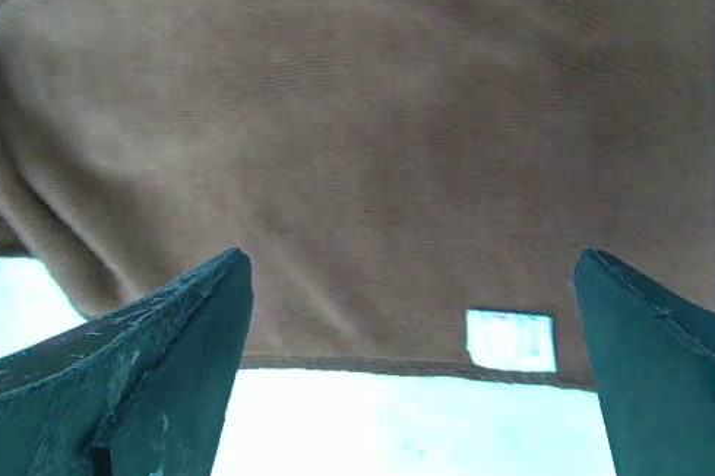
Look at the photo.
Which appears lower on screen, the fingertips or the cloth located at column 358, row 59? the fingertips
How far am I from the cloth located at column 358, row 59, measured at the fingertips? roughly 69 millimeters
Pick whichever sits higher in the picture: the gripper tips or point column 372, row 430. the gripper tips
